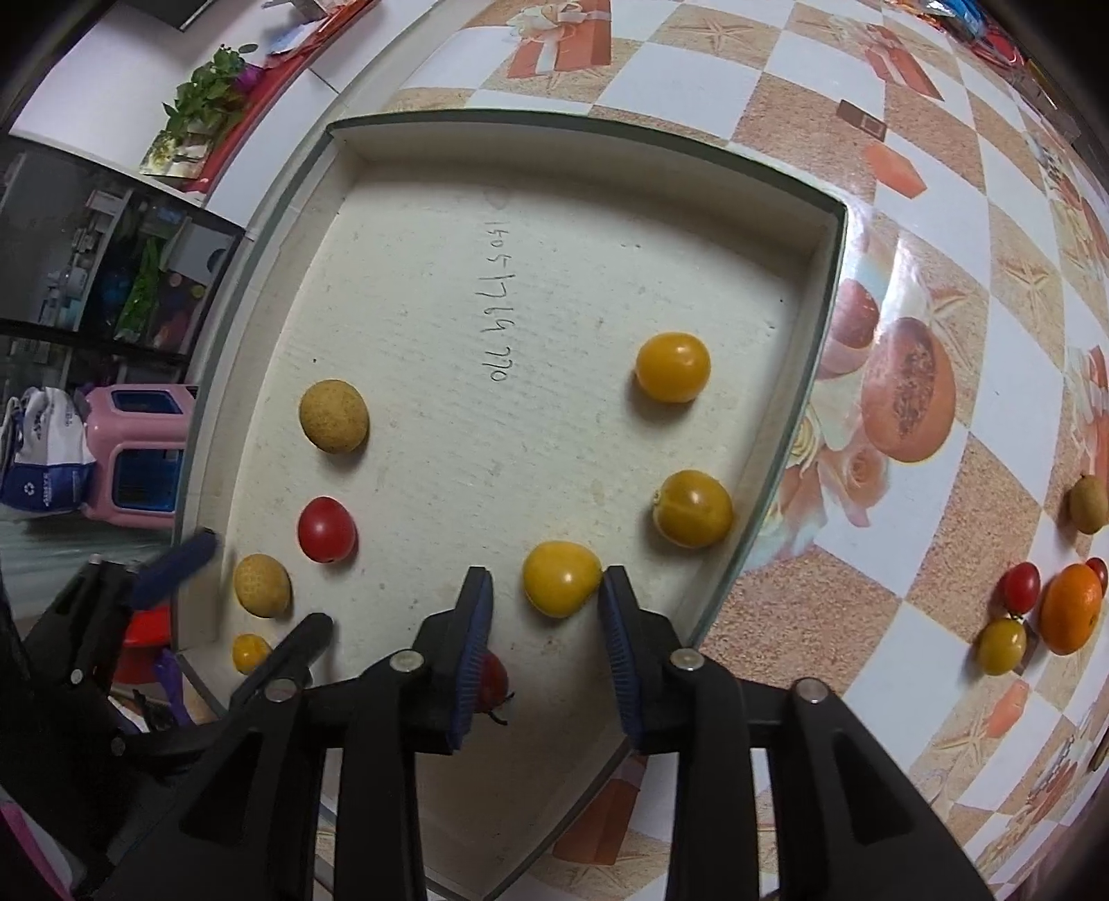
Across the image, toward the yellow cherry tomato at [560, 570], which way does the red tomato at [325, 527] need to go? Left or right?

Right

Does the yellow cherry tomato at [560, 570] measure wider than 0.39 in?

Yes

